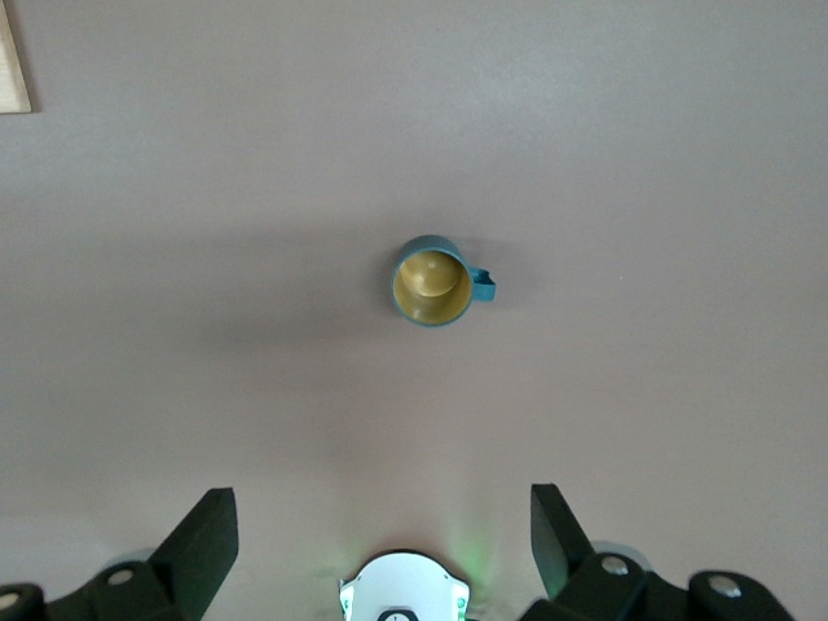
**Question:** Tool tip moves 0.6m along its heading. Still short of the cup at <435, 285> afterwards?
**Answer:** No

**Question:** Tool tip moves 0.5m along its heading. Still short of the handle at <484, 290> afterwards?
**Answer:** No

**Question:** How far laterally do the gripper fingers have to travel to be aligned with the cup at <435, 285>, in m? Count right as positive.
**Answer:** 0.036

**Question:** Tell me the sideways distance I'd have to cover to line up with the handle at <484, 290>. I need it in m. Count right as positive.
**Answer:** 0.083

